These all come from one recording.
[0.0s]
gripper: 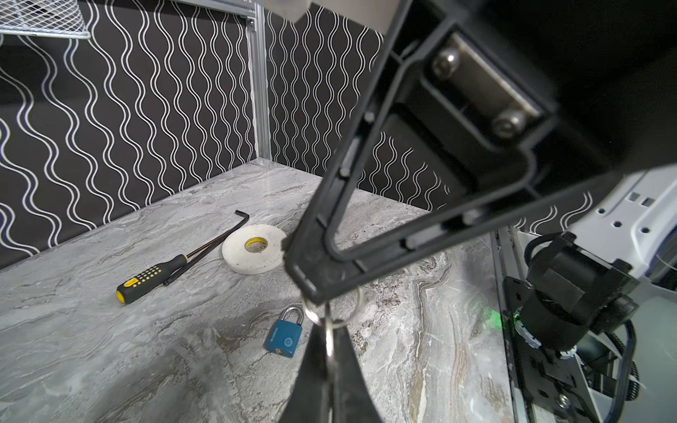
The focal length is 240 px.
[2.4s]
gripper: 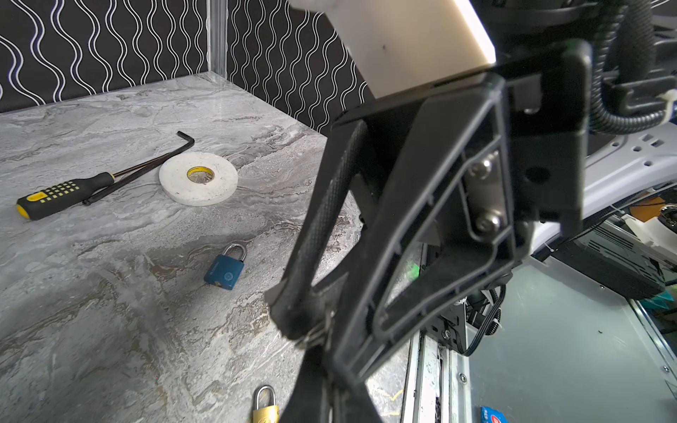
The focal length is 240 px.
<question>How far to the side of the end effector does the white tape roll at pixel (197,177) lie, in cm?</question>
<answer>left by 22.9</answer>
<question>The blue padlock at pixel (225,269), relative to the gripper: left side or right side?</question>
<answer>left</answer>
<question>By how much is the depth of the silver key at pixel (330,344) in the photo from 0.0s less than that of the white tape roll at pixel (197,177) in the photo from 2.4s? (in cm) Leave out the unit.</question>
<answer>33.2</answer>
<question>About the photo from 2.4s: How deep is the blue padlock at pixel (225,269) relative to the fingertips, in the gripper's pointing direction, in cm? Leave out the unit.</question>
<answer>17.8</answer>
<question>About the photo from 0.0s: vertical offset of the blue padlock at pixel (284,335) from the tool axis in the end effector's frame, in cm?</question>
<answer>down by 19.7</answer>
